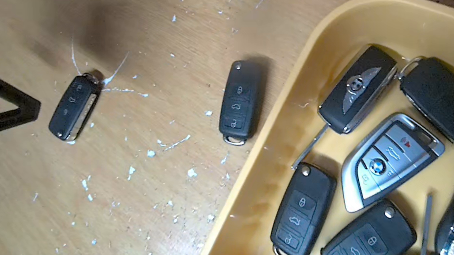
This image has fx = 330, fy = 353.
The silver BMW key at (399, 149), length end to end? Use mm. Return JSON.

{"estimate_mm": 71}

Distance of the silver BMW key at (399, 149) from the lens? Use mm. Return JSON.

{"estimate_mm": 232}

If I drew a straight line from the car key at (379, 236) to the silver BMW key at (399, 149), how long would it be? Use mm. Return JSON.

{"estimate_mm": 57}

